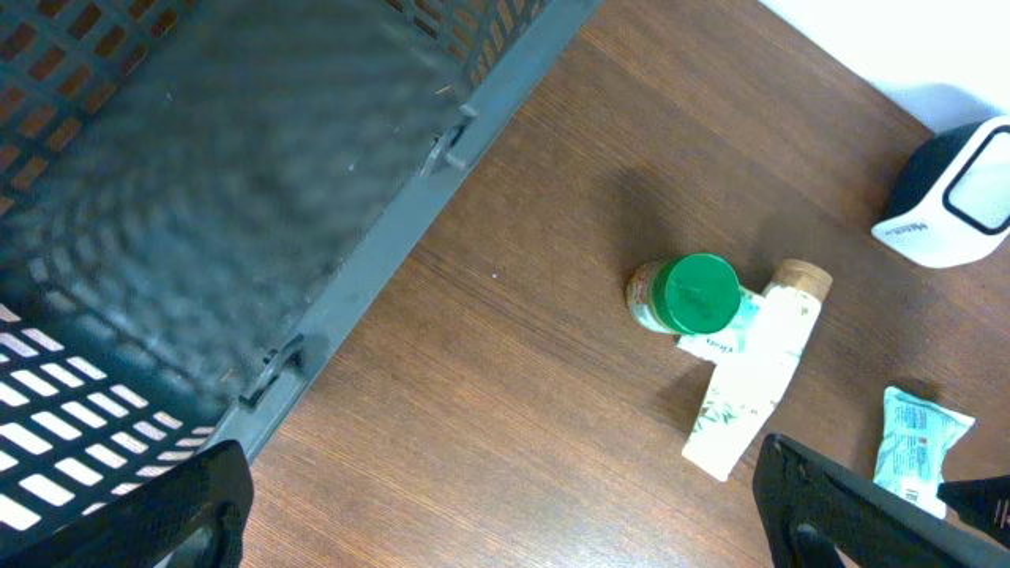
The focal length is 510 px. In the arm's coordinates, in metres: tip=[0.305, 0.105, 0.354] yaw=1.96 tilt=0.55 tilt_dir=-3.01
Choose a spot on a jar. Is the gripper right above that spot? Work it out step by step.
Jar: pixel (682, 294)
Going straight down, the gripper lands at: (440, 351)
Offset right in the picture ≈ 0.187 m
Offset up in the picture ≈ 0.050 m
Picture right, in the arm's axes = (cos(yaw), sin(yaw)) = (cos(1.96), sin(1.96)) = (-0.379, 0.925)
Picture up, in the arm's axes = (-sin(yaw), cos(yaw)) = (-0.925, -0.379)
Move = offset right * picture right + offset up * picture up = 0.187 * (-0.379, 0.925) + 0.050 * (-0.925, -0.379) = (-0.117, 0.154) m
New position = tip + move = (0.305, 0.105) + (-0.117, 0.154) = (0.188, 0.259) m
Length of the move = sqrt((-0.117)^2 + 0.154^2) = 0.193 m
Lined up (within 0.02 m)? 0.193 >= 0.02, so no
